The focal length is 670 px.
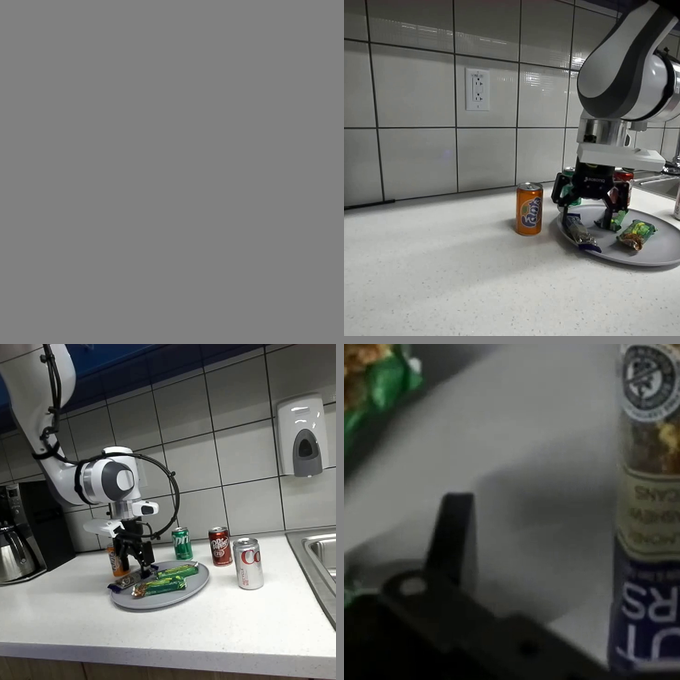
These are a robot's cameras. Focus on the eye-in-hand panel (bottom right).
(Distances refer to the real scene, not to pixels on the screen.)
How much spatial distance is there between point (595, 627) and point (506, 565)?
0.033 metres

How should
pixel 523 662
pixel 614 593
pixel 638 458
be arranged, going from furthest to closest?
pixel 614 593
pixel 638 458
pixel 523 662

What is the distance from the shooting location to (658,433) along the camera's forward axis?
155 millimetres

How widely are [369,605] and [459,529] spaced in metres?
0.027

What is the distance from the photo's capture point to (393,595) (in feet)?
0.363

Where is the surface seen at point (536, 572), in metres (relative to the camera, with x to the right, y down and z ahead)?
(0.007, 0.017, 0.191)

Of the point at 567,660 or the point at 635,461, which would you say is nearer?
the point at 567,660

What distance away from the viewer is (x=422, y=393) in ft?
0.553

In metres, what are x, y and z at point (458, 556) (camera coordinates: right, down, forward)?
(-0.010, 0.008, 0.128)

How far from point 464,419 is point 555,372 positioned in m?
0.026

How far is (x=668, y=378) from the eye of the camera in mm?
149

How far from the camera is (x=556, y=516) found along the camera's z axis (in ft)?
0.606

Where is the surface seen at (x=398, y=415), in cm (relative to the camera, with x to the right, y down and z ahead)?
(-2.9, -2.5, 17.1)

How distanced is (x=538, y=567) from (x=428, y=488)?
3.9cm

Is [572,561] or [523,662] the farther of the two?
[572,561]

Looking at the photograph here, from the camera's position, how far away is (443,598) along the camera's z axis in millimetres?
109

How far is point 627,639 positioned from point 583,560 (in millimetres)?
24

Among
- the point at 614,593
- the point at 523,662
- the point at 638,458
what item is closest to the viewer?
the point at 523,662

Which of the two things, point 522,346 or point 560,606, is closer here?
point 522,346

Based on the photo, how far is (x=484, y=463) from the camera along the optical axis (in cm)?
17.7

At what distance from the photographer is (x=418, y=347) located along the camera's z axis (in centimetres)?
16.4

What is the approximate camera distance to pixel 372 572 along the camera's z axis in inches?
7.37

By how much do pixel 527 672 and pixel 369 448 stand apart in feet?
0.334
